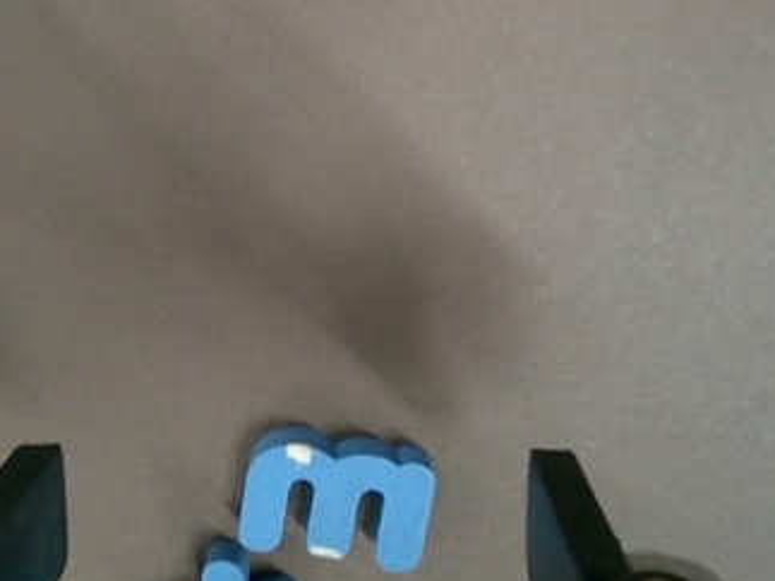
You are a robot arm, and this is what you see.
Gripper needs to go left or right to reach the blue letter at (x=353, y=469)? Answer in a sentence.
The blue letter at (x=353, y=469) is positioned to the gripper's right.

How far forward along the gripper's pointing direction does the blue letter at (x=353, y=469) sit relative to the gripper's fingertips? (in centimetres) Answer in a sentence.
Measured along the approach axis, the fingertips are short of the blue letter at (x=353, y=469) by 1.1 cm.

